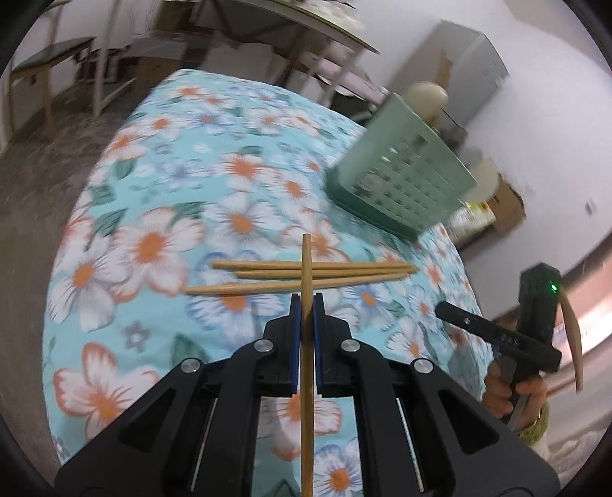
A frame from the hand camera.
The point at (508, 247) — depth? About 135.6 cm from the camera.
Checking: how far is the point at (296, 296) from my camera right now? 11.7 cm or so.
How far away does the point at (247, 208) sit from the point where this was shot? Roughly 18.0 cm from the viewpoint.
Looking at this photo, what's the depth of the point at (197, 106)? Estimated at 24.4 cm.
I want to know how far the point at (233, 168) is from the camera. Maybe 20.9 cm.
